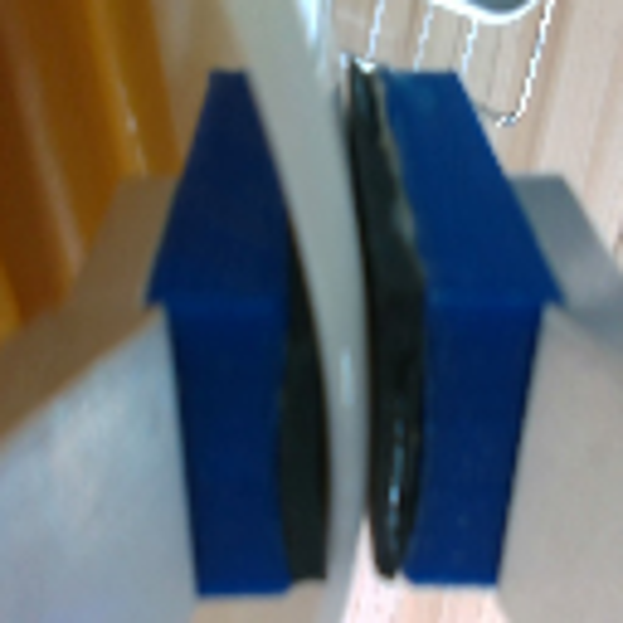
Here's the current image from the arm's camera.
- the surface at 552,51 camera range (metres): 0.374
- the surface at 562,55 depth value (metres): 0.376
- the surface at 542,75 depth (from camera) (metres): 0.377
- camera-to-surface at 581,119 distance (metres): 0.387
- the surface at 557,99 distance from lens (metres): 0.382
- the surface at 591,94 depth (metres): 0.384
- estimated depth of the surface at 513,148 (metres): 0.386
